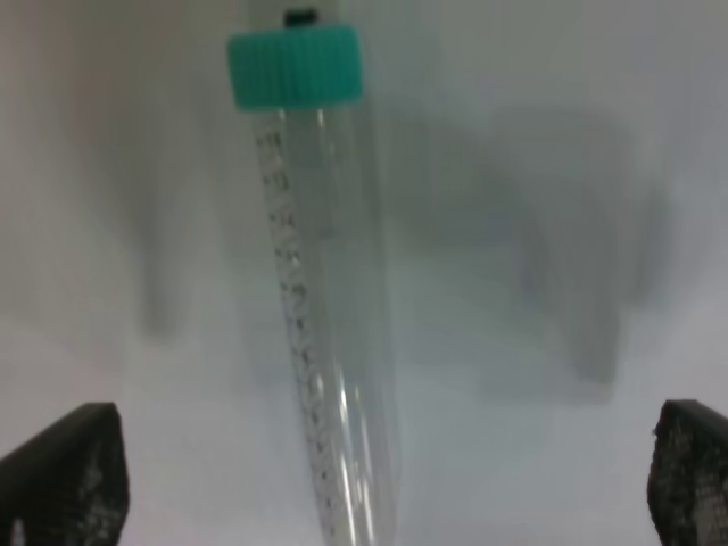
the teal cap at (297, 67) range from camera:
11.6 cm
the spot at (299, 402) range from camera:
14.8 cm
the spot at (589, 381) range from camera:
14.6 cm
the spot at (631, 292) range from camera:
14.0 cm
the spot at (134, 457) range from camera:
15.3 cm
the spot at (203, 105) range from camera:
12.8 cm
